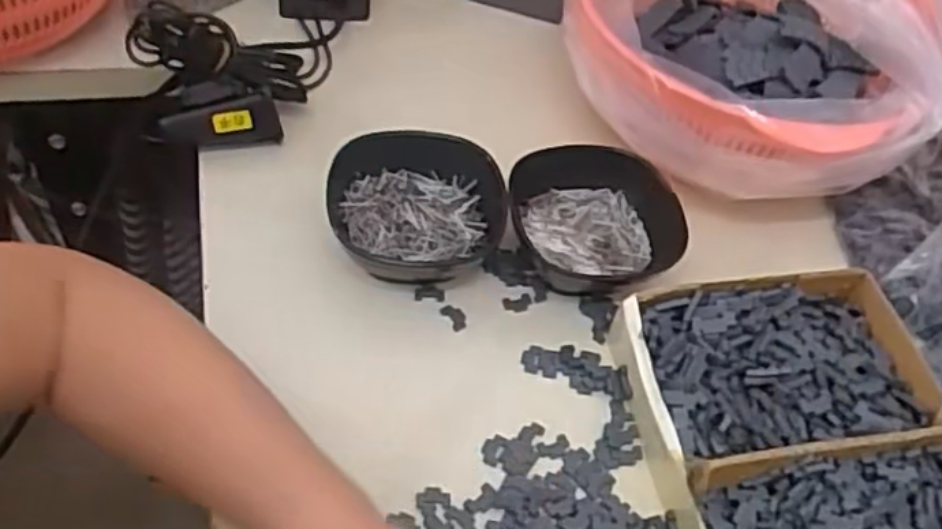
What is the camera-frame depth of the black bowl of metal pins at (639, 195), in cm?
54.6
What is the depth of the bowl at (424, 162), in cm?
54.4
